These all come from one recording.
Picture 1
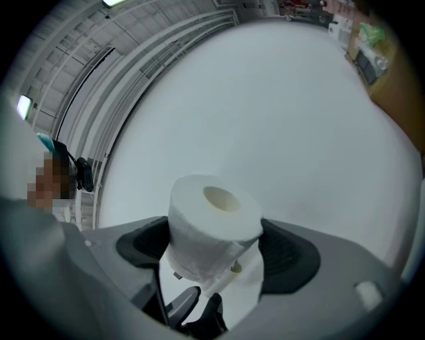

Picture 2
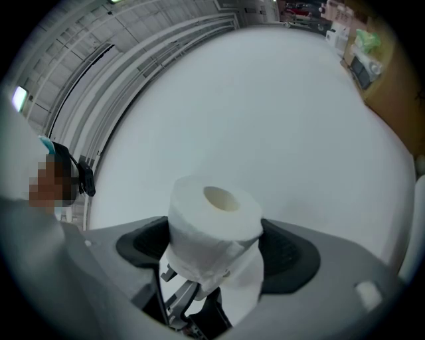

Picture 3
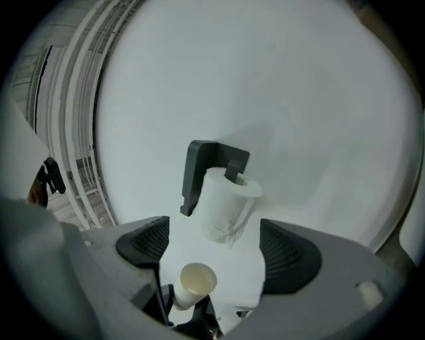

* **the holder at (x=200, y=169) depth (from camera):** 187 mm
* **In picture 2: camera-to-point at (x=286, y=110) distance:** 255 mm
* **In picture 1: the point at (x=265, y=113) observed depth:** 281 mm
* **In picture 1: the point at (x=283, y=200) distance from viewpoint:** 208 mm
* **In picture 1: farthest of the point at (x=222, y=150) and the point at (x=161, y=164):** The point at (x=161, y=164)
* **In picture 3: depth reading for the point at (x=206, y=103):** 223 mm
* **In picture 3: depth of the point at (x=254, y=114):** 192 mm
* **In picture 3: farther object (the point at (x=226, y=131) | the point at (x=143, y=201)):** The point at (x=143, y=201)
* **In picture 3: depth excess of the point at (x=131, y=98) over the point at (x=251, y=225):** 76 mm
